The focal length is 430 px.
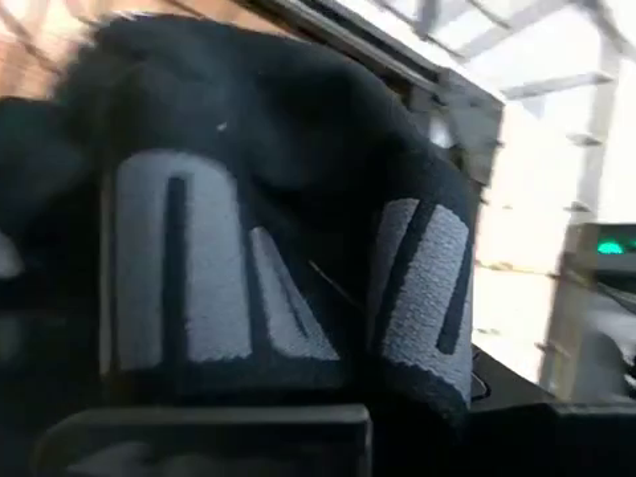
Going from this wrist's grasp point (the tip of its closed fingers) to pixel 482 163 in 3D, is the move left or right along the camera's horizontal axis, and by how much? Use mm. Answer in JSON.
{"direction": "right", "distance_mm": 87}

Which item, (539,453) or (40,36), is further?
(40,36)

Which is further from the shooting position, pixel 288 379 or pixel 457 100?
pixel 457 100

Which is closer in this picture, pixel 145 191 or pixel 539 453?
pixel 539 453

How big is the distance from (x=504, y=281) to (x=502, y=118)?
111 mm

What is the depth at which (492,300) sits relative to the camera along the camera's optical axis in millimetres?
276

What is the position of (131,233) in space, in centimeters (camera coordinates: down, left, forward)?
(-0.1, 3.0, 7.1)

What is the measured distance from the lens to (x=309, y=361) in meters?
0.07

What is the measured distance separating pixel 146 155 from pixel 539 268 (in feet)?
1.00

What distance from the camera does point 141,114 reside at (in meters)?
0.08

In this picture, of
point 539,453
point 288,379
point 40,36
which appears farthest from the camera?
point 40,36

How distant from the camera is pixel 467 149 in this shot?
0.863 ft

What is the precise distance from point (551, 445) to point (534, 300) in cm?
30.4

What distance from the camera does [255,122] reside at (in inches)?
3.63

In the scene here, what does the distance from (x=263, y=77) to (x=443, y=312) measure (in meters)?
0.06

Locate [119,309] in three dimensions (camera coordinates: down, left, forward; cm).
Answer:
(1.1, 3.1, 6.9)

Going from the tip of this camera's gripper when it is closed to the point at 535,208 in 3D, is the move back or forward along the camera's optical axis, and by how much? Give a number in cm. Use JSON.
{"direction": "forward", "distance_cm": 19.3}

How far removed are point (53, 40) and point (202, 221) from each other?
17.2 cm

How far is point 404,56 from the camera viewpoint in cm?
24.4

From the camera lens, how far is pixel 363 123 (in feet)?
0.30

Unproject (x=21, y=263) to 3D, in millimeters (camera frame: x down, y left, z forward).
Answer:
(6, 75, 115)

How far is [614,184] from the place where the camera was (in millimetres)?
1850

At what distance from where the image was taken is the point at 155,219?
0.07m

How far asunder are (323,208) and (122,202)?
3.7cm

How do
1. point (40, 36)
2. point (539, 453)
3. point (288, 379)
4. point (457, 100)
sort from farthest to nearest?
point (457, 100) → point (40, 36) → point (288, 379) → point (539, 453)

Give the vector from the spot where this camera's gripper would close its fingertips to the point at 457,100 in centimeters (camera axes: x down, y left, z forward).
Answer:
(-10.5, -6.8, 15.4)

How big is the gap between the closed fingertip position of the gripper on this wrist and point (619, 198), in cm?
224.9
